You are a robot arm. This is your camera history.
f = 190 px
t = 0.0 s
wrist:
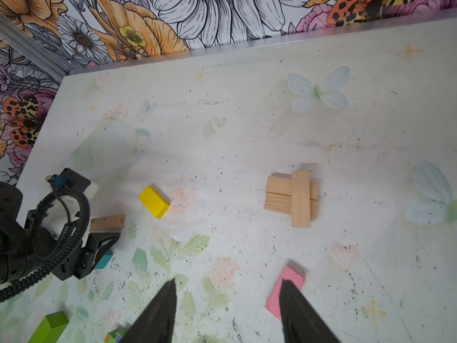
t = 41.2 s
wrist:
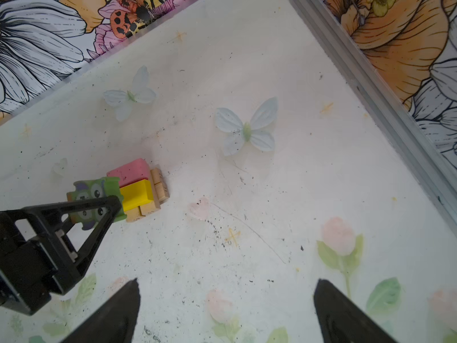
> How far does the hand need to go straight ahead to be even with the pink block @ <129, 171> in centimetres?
~20.2 cm.
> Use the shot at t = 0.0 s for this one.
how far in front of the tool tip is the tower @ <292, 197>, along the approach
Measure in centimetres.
~17.1 cm.
